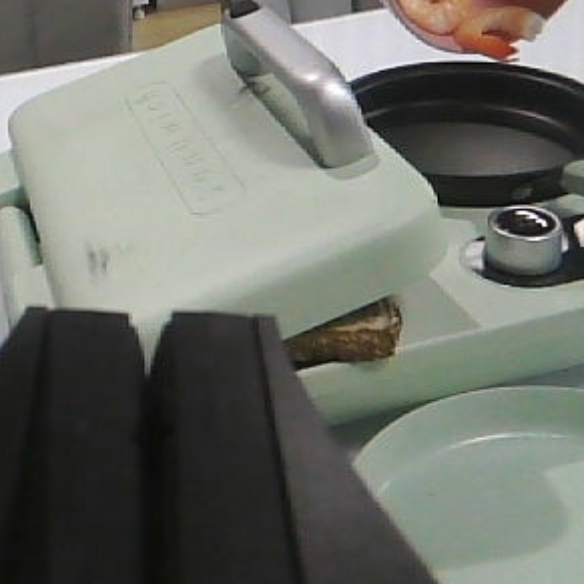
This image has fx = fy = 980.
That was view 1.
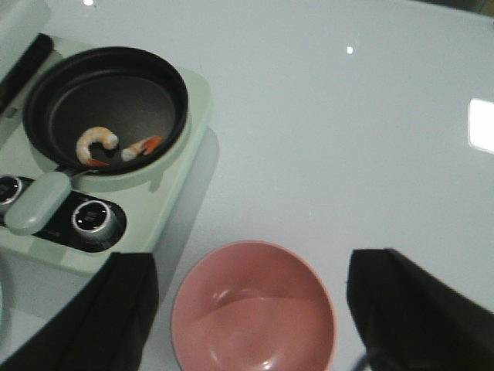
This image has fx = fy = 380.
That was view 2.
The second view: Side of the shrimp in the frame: left.
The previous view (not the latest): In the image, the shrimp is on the right.
